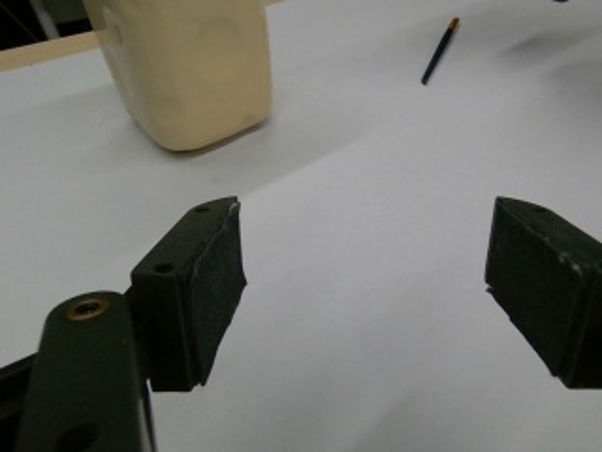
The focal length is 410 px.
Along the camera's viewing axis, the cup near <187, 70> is 0.226 m out.
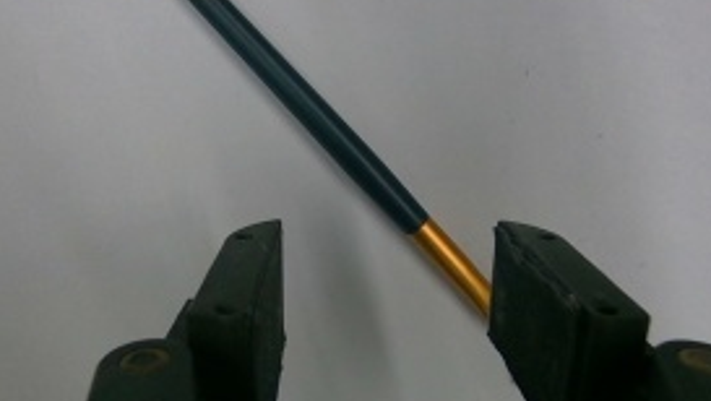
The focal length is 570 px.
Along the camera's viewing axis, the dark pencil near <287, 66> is 0.129 m out.
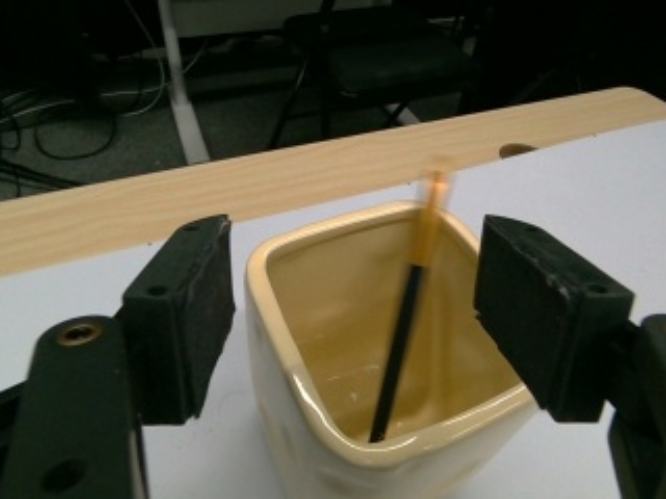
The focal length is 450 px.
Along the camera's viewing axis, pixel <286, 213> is 0.327 m out.
